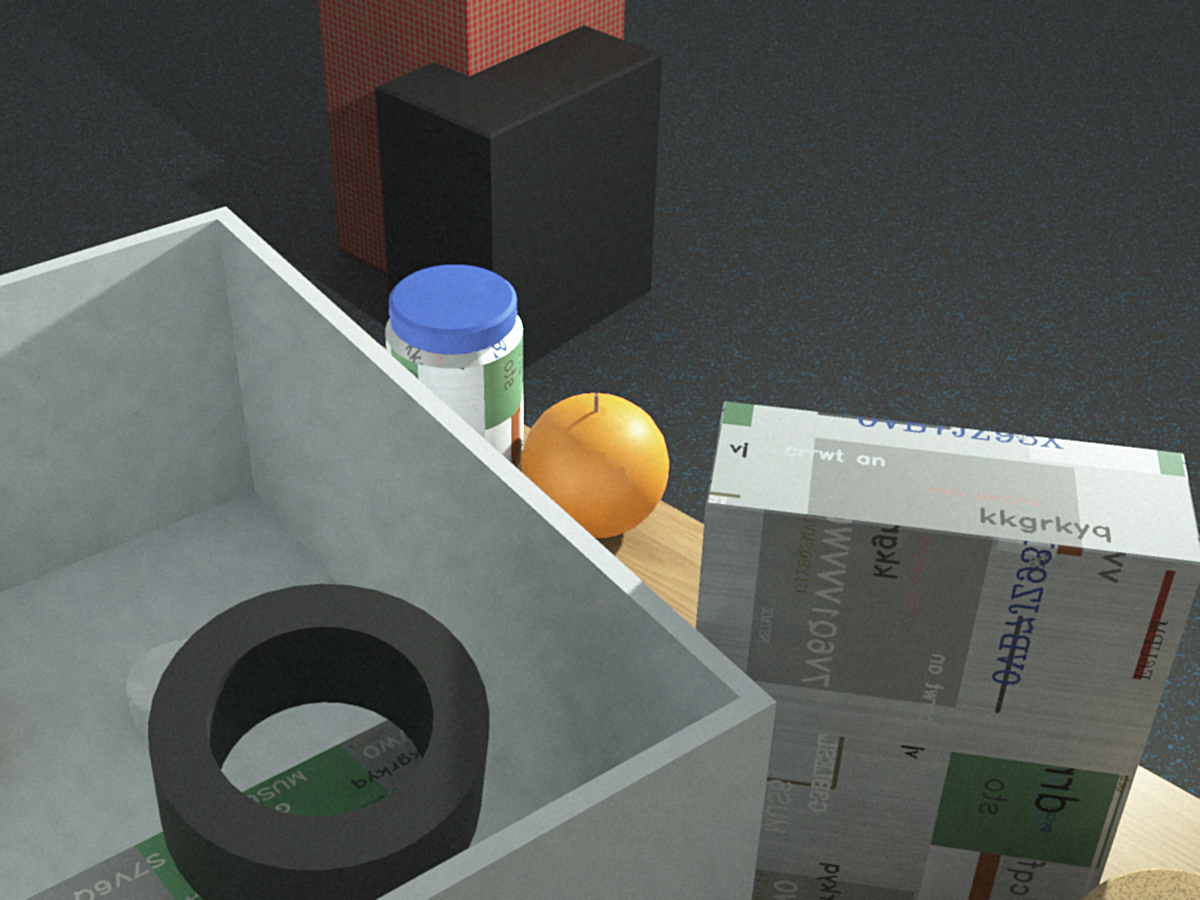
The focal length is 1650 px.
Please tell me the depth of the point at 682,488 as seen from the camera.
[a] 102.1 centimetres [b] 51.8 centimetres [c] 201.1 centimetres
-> c
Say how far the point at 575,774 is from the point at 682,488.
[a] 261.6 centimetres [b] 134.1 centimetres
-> b
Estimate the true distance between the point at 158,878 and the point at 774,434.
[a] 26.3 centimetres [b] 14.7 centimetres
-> a
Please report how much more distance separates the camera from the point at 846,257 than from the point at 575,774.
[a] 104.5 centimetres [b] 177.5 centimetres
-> b
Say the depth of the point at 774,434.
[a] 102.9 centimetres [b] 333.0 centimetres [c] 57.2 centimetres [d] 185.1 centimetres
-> c
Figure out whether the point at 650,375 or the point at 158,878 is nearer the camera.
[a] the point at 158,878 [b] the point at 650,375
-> a
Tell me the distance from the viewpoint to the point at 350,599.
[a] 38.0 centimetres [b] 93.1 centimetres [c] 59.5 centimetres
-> c
